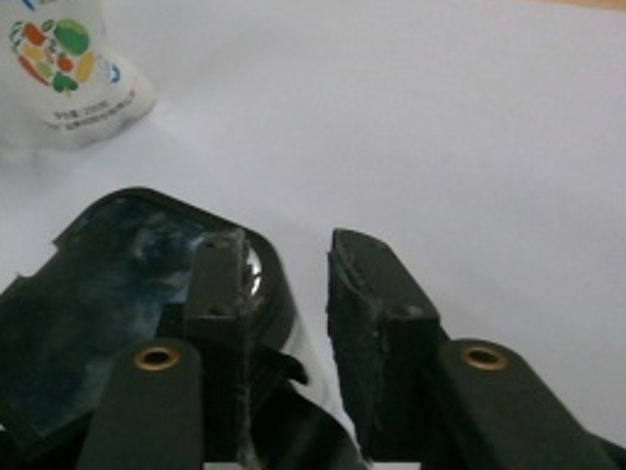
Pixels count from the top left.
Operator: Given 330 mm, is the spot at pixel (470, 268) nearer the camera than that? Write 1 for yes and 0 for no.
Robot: 1
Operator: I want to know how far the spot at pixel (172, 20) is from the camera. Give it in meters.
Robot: 0.414 m
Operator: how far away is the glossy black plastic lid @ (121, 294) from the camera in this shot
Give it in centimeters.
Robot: 13.4 cm
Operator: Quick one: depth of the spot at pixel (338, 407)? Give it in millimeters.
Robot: 194 mm
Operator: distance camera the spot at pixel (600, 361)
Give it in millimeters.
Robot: 189 mm
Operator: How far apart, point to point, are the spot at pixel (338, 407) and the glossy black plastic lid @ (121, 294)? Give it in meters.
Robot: 0.096 m
